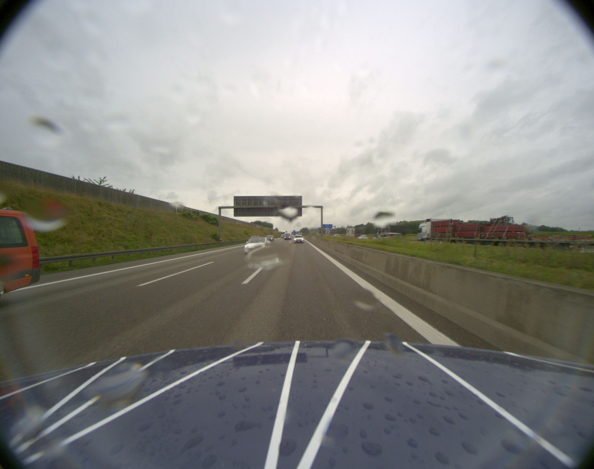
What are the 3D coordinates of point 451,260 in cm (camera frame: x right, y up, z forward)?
(404, -63, 551)

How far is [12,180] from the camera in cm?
1834

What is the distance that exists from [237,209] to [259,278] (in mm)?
37757

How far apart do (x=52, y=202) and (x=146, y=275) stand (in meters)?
19.0

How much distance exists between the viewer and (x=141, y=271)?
10.9 metres

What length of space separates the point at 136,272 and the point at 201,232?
1201 inches

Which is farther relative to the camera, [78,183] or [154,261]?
[78,183]

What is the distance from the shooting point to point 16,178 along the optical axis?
18575mm

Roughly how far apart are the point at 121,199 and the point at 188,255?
779 inches

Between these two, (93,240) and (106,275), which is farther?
(93,240)

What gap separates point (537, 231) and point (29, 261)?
89.5 ft

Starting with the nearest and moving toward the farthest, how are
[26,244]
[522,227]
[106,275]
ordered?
[26,244] < [106,275] < [522,227]

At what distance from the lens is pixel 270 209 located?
43.4 m

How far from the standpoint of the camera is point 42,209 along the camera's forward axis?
16768 mm

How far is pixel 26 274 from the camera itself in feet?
17.3

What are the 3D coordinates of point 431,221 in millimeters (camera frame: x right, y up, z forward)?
(16937, 1989, 26416)

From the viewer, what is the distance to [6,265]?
4932mm

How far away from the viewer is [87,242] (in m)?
17.2

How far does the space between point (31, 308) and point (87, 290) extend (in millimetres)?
1695

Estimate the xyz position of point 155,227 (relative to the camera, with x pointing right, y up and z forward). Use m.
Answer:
(-19.55, 1.30, 28.63)

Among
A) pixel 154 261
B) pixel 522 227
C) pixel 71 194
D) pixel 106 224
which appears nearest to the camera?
pixel 154 261

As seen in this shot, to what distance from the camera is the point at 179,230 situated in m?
33.2

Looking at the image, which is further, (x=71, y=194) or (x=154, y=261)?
(x=71, y=194)
